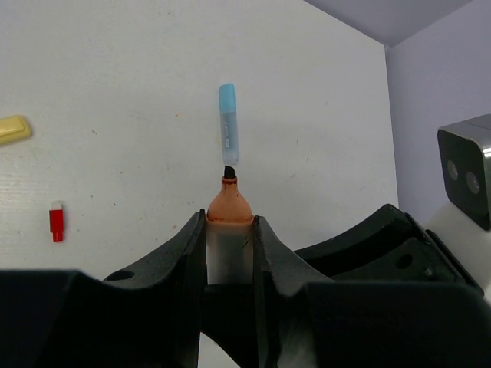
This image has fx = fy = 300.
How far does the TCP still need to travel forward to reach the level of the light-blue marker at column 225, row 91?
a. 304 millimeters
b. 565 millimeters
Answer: a
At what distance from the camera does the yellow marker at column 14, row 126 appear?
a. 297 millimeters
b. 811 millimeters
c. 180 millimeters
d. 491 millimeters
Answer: a
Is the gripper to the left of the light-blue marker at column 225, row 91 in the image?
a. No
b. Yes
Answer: a
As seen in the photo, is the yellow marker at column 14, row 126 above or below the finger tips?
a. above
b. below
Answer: a
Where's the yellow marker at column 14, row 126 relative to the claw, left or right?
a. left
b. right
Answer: a
